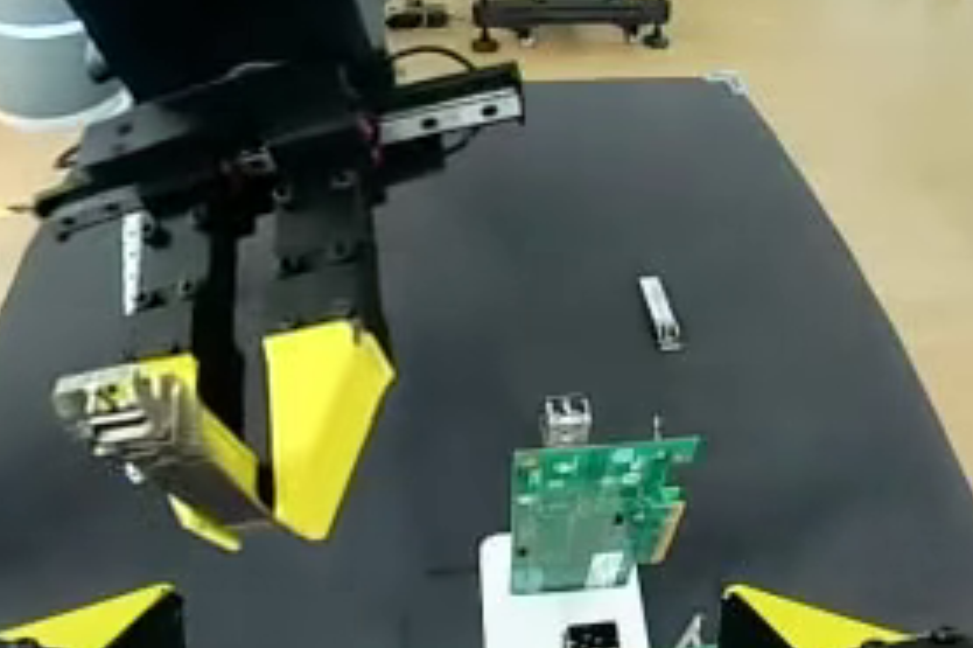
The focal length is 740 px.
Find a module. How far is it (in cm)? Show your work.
Location: (589, 506)
Edge pixels: (511, 522), (682, 510)
Size in the image = √((682 - 511)² + (522 - 510)²) = 171 px
Actual size ≈ 6.9 cm
Depth = focal length · actual size / size in the image = 740 · 6.9 / 171 = 29.9 cm
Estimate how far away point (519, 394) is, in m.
0.452
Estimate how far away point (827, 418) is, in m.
0.429
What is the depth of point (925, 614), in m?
0.334
